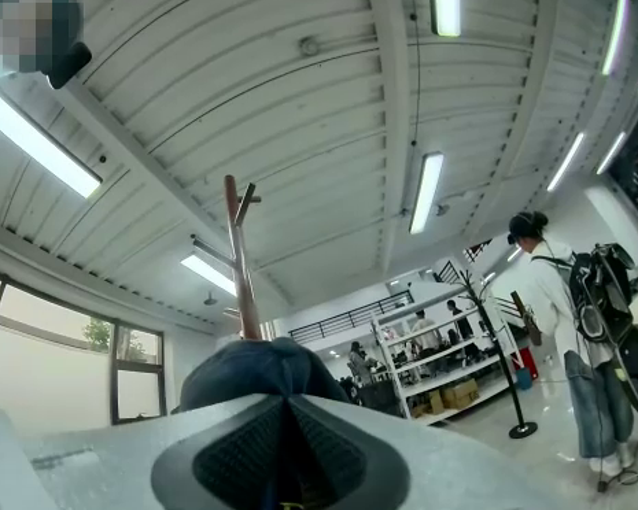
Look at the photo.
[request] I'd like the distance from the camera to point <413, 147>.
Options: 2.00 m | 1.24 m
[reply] 2.00 m
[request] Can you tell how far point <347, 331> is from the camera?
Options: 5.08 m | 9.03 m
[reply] 5.08 m
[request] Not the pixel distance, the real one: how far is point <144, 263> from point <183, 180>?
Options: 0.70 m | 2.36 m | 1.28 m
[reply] 1.28 m
